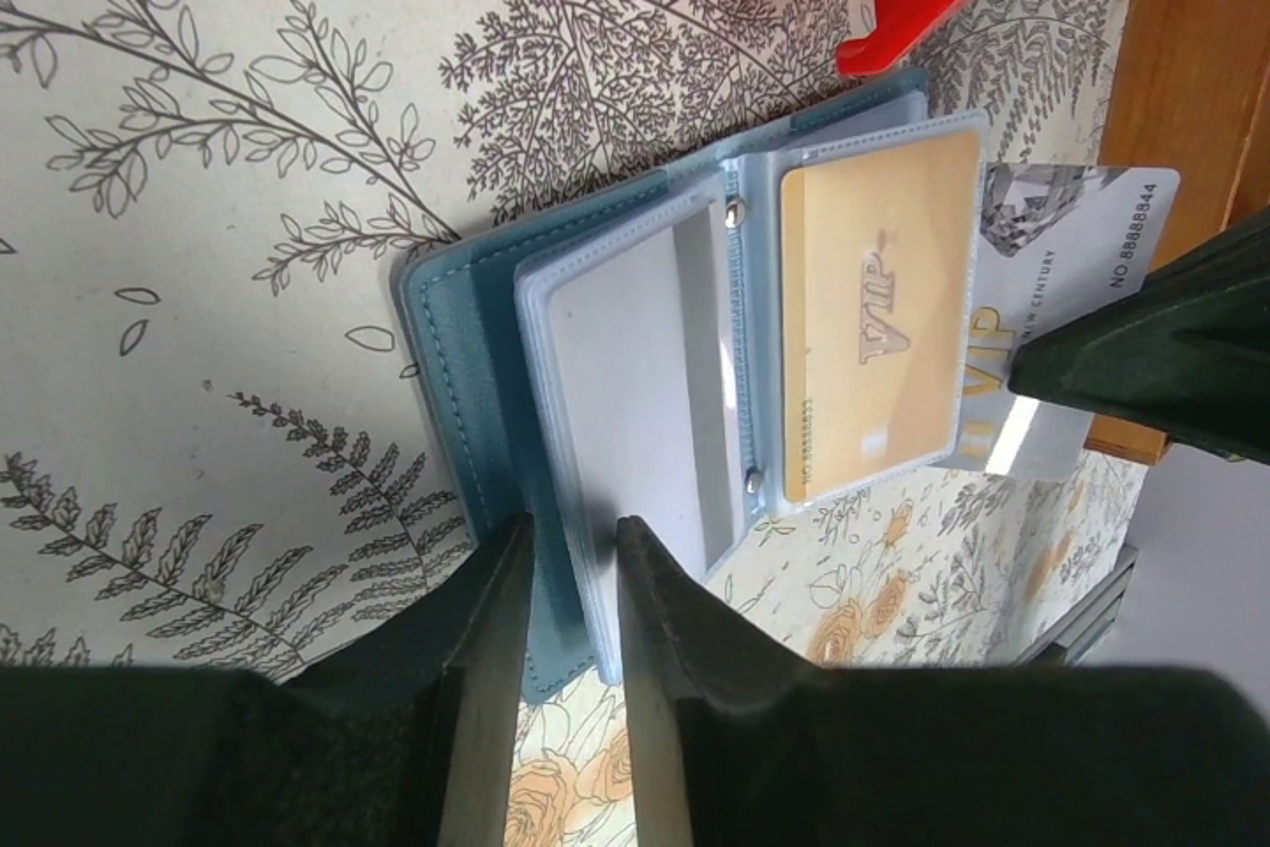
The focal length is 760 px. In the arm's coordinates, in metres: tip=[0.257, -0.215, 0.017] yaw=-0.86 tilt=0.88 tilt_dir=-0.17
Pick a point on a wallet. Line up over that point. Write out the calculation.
Wallet: pixel (621, 339)
Spot straight below the gripper: (575, 526)
Gap right in the picture ≈ 0.009 m
Gap up in the picture ≈ 0.038 m
Picture right, in the arm's axes = (cos(yaw), sin(yaw)) = (cos(-0.86), sin(-0.86)) = (0.652, -0.758)
Picture up, in the arm's axes = (-sin(yaw), cos(yaw)) = (0.758, 0.652)
Move = gap right * picture right + gap up * picture up = 0.009 * (0.652, -0.758) + 0.038 * (0.758, 0.652) = (0.035, 0.018) m
Goal = tip + move = (0.257, -0.215) + (0.035, 0.018) = (0.292, -0.197) m
Length of the move = sqrt(0.035^2 + 0.018^2) = 0.039 m
Already lined up (within 0.02 m)? 0.039 >= 0.02, so no
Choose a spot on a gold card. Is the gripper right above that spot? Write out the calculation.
Gold card: pixel (875, 207)
Spot straight below the gripper: (575, 526)
Gap right in the picture ≈ 0.080 m
Gap up in the picture ≈ 0.058 m
Picture right, in the arm's axes = (cos(yaw), sin(yaw)) = (cos(-0.86), sin(-0.86)) = (0.652, -0.758)
Picture up, in the arm's axes = (-sin(yaw), cos(yaw)) = (0.758, 0.652)
Move = gap right * picture right + gap up * picture up = 0.080 * (0.652, -0.758) + 0.058 * (0.758, 0.652) = (0.096, -0.023) m
Goal = tip + move = (0.257, -0.215) + (0.096, -0.023) = (0.353, -0.238) m
Length of the move = sqrt(0.096^2 + (-0.023)^2) = 0.099 m
Lined up (within 0.02 m)? 0.099 >= 0.02, so no
